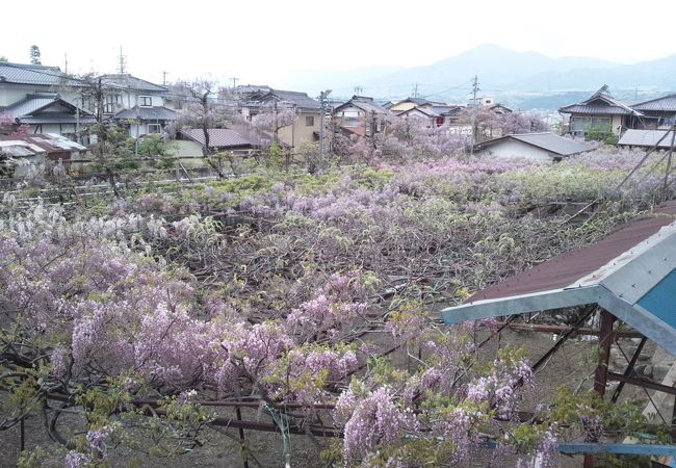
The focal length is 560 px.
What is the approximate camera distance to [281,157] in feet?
68.3

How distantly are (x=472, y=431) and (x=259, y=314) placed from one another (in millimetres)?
3600

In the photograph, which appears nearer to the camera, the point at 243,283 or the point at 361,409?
the point at 361,409

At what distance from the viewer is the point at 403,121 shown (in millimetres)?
29531

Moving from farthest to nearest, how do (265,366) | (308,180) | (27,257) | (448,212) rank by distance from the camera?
(308,180), (448,212), (27,257), (265,366)

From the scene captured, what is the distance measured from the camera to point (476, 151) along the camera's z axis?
28906 millimetres

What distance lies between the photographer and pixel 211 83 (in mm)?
24250

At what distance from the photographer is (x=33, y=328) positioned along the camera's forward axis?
183 inches

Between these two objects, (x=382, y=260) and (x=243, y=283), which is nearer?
(x=243, y=283)

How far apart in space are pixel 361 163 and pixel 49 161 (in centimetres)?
1143

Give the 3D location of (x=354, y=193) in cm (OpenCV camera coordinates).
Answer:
(40, -99, 1377)

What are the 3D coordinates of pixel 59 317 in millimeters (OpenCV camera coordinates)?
(-2367, 712, 4723)

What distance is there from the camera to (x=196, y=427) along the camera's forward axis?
3578 millimetres

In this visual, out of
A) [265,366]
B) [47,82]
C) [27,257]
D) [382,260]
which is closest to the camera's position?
[265,366]

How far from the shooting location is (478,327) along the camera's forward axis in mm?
4602

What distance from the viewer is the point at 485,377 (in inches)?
130

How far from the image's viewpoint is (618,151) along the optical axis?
1041 inches

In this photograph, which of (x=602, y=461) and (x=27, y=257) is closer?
(x=602, y=461)

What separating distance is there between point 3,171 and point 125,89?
6.41 m

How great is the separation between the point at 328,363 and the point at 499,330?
4.08ft

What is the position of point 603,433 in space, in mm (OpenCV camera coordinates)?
(1391, 1043, 2906)

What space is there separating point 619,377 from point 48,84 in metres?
30.3

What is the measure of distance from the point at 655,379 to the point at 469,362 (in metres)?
4.30
